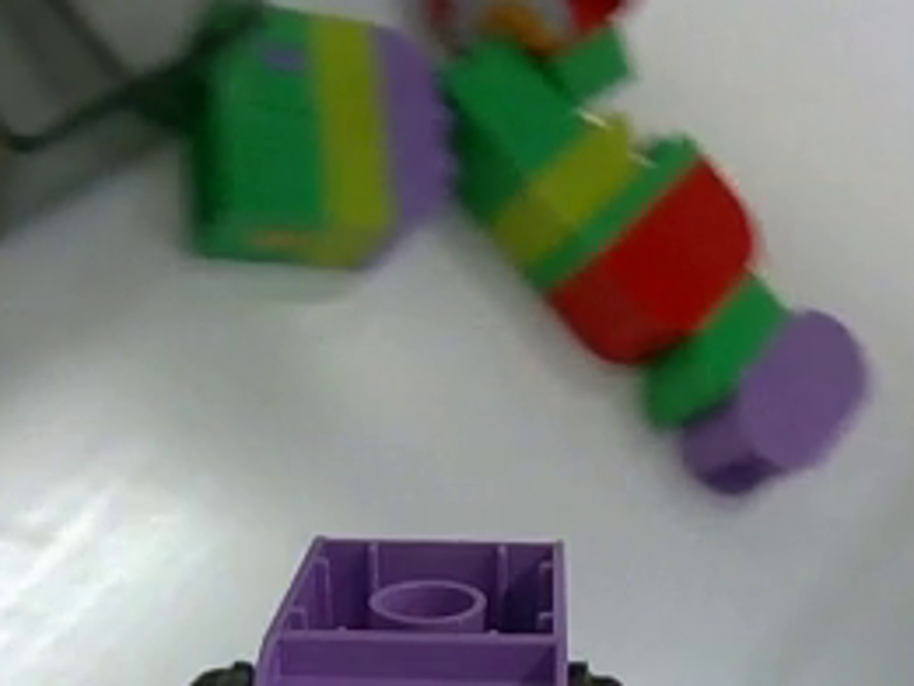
How far does the purple lego at (796, 400) extend at its longest? Give it in cm. Answer in JSON.
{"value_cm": 6.7}
Does the purple lego at (796, 400) measure less than 7 cm from side to side? Answer in JSON.
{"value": true}
